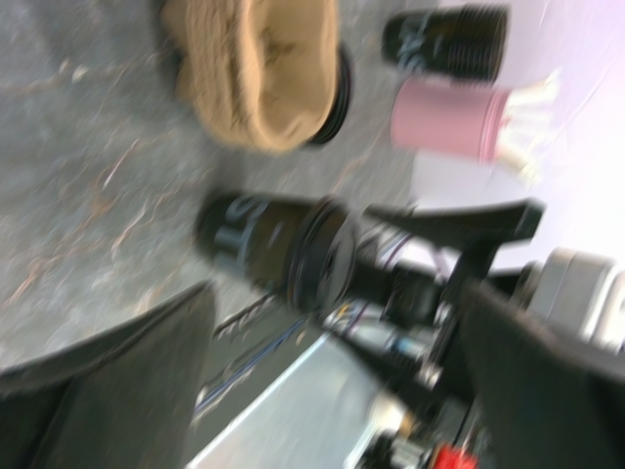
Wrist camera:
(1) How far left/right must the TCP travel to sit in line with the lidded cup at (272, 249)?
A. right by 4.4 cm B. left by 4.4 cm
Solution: B. left by 4.4 cm
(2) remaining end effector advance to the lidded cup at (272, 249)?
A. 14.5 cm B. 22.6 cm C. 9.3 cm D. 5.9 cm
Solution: C. 9.3 cm
